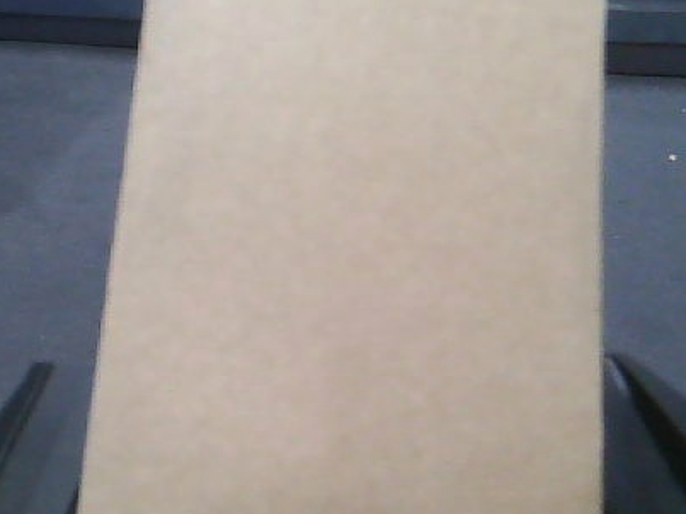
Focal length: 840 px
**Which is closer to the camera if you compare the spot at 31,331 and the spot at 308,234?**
the spot at 308,234

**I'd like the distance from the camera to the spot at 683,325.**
618 millimeters

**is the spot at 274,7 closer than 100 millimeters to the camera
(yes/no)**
yes

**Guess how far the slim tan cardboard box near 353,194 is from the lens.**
84 millimeters

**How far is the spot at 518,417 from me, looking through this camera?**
84 millimeters

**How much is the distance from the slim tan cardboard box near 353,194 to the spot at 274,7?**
21 millimeters

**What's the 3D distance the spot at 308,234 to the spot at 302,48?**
19 millimeters

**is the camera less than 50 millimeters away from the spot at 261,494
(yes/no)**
no

